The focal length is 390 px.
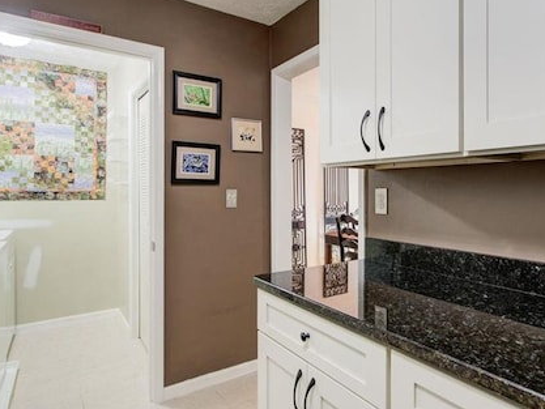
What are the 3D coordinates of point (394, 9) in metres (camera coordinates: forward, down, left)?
(1.22, -0.65, -0.41)

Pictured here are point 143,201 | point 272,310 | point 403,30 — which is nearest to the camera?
point 403,30

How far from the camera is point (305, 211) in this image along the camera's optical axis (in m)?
5.18

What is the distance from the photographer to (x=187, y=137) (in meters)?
2.40

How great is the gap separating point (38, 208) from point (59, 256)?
1.53 ft

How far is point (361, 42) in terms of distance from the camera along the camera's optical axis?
1.36 meters

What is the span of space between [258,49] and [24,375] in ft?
8.70

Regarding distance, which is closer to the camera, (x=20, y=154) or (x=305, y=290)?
(x=305, y=290)

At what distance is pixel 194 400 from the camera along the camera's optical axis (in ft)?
7.80

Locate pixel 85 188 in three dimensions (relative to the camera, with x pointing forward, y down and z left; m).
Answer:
(3.83, -0.16, 1.71)

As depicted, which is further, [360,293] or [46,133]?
[46,133]

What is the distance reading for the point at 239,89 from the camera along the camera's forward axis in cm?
256

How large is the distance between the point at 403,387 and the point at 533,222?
2.31ft

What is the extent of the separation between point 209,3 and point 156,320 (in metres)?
1.92

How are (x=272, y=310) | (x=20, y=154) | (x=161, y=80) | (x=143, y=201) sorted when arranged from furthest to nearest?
1. (x=20, y=154)
2. (x=143, y=201)
3. (x=161, y=80)
4. (x=272, y=310)

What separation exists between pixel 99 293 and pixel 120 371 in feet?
4.23

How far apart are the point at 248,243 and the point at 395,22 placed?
5.76 feet

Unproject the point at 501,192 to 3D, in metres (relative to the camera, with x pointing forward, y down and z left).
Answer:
(1.24, -0.04, -0.79)

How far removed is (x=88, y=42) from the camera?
2109 mm

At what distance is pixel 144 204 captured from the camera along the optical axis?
299cm

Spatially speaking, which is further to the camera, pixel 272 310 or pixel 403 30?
pixel 272 310

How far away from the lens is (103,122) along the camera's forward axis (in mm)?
3895

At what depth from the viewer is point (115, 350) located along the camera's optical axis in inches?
124
